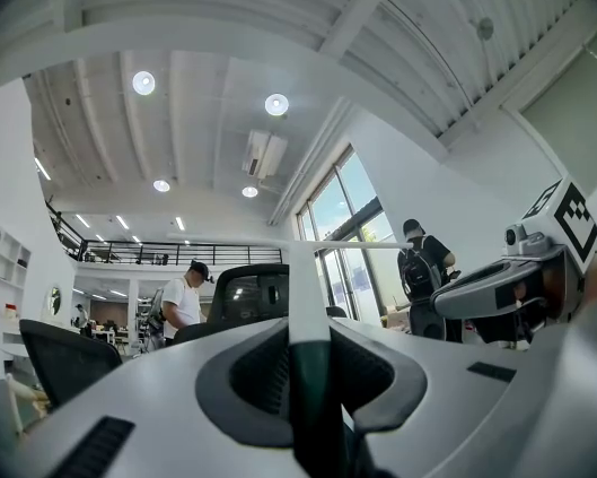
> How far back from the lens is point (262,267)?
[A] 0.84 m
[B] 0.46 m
B
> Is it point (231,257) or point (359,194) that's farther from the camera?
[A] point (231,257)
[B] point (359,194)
A
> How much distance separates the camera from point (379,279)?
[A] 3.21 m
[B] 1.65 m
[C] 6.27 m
A
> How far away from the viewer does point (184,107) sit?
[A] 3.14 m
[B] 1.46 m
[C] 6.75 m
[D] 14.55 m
A
